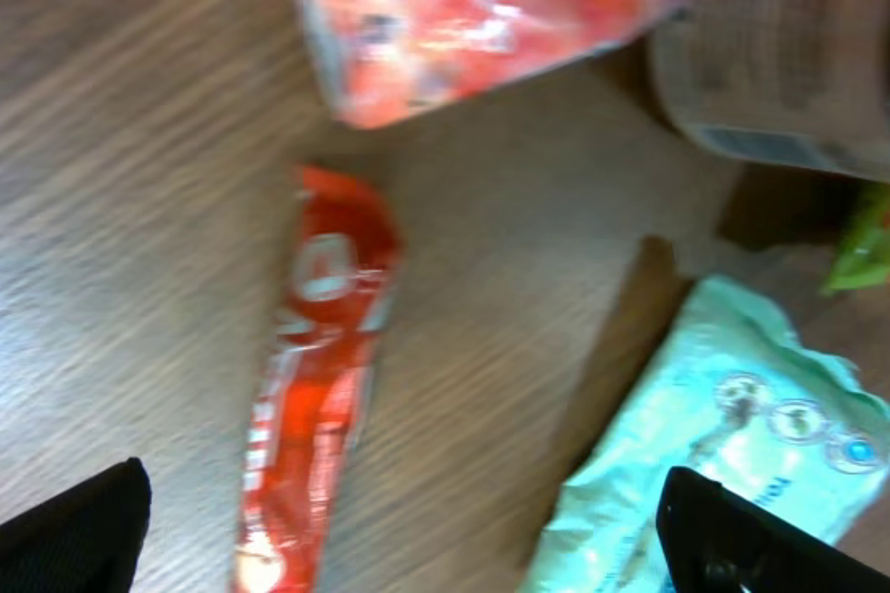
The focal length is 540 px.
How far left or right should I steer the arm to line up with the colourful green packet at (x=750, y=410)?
9.7 centimetres right to line up with the colourful green packet at (x=750, y=410).
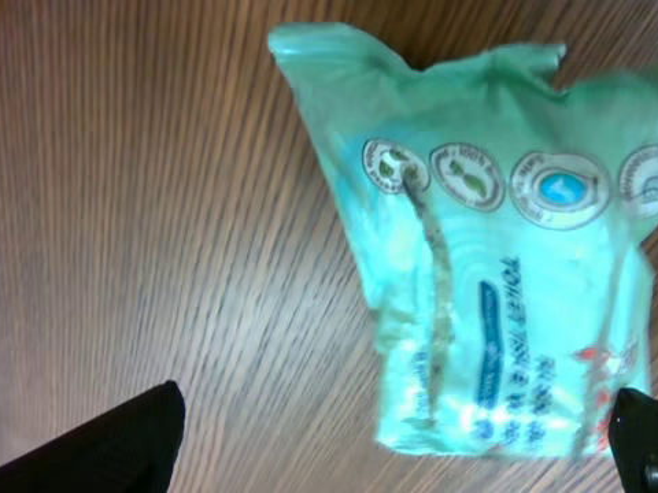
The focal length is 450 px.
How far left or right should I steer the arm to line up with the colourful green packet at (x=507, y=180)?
2.2 centimetres right to line up with the colourful green packet at (x=507, y=180).
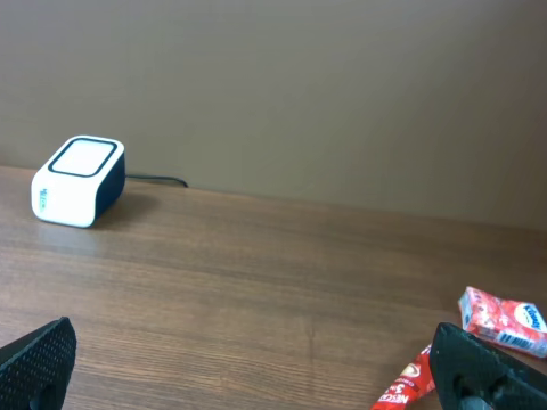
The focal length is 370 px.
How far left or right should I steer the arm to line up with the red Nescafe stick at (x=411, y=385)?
12.3 centimetres right to line up with the red Nescafe stick at (x=411, y=385).
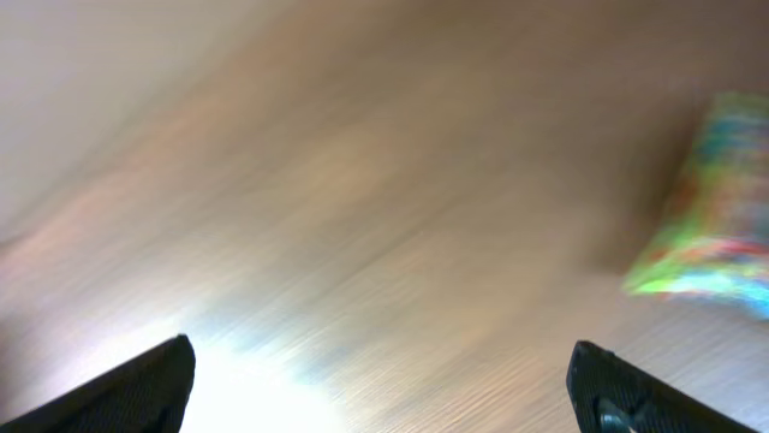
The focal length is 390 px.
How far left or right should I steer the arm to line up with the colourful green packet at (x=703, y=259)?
19.8 centimetres right to line up with the colourful green packet at (x=703, y=259).
